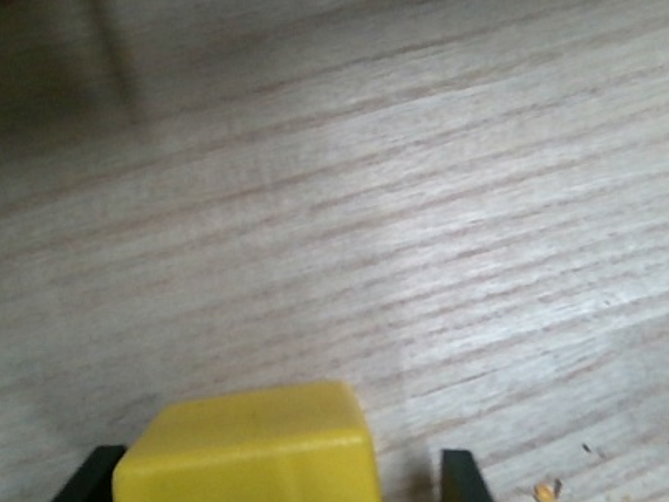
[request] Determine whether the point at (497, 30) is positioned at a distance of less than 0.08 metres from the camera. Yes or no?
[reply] No
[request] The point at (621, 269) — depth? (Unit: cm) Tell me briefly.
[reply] The distance from the camera to the point at (621, 269) is 17.4 centimetres.
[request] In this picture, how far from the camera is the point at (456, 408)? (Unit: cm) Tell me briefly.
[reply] The distance between the lens and the point at (456, 408) is 17.2 centimetres.
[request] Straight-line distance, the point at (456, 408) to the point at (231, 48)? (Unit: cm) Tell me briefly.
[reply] The point at (231, 48) lies at a distance from the point at (456, 408) of about 11.2 centimetres.
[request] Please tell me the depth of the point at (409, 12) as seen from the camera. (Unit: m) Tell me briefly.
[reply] From the lens, the point at (409, 12) is about 0.169 metres away.
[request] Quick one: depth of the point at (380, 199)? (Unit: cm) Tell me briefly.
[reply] From where the picture was taken, the point at (380, 199) is about 16.9 centimetres away.
